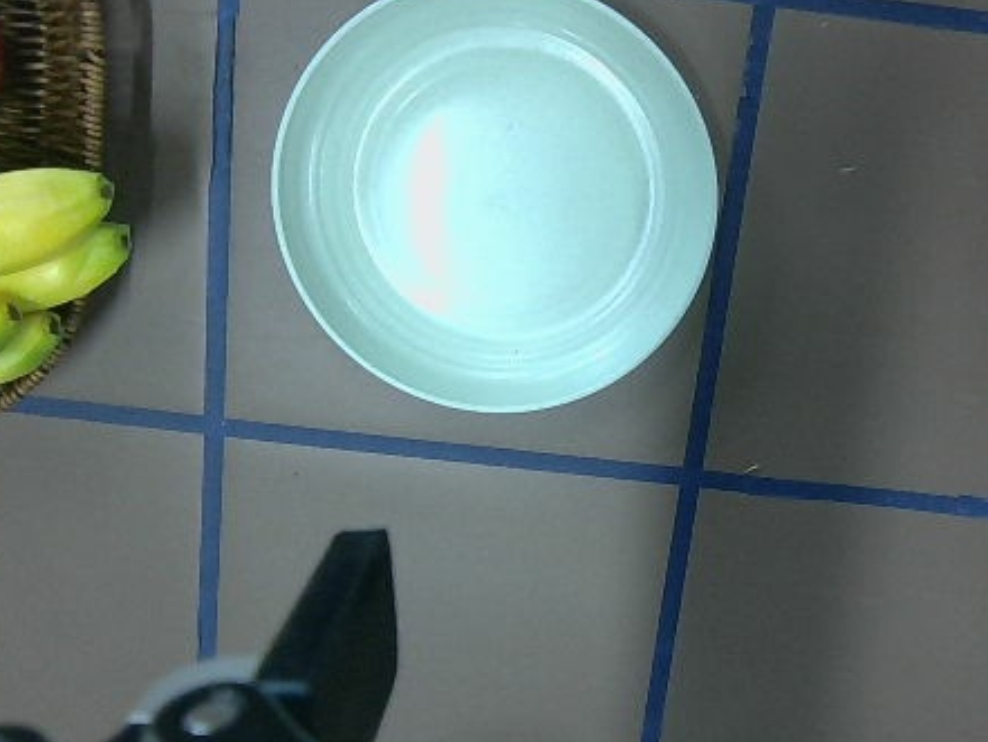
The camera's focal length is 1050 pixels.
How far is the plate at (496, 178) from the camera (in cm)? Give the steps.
Actual span: about 19.7 cm
Edge pixels: (336, 33), (652, 350)
Span in the image = sqrt((652 - 336)^2 + (350 - 33)^2) = 448 px
Depth = focal length * actual span / span in the image = 1050 * 19.7 / 448 = 46.2 cm
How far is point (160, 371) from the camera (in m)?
0.506
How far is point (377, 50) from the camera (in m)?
0.453
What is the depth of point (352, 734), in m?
0.123
